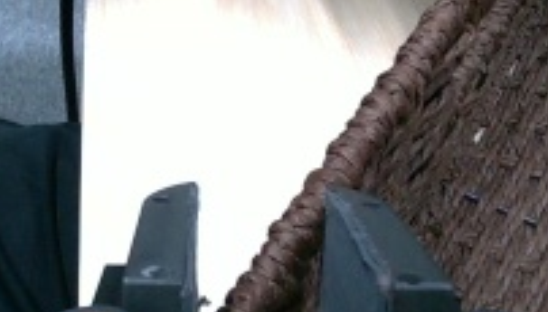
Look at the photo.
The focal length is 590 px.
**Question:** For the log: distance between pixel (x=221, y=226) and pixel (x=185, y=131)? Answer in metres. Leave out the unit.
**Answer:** 0.057

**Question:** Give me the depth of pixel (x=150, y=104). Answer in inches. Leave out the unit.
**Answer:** 11.5

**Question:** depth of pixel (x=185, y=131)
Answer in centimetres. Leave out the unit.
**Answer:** 28.1

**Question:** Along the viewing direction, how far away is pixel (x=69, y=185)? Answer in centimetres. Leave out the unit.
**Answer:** 34.1

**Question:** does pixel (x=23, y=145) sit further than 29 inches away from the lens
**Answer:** no

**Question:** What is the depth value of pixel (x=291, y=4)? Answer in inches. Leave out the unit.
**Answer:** 13.6

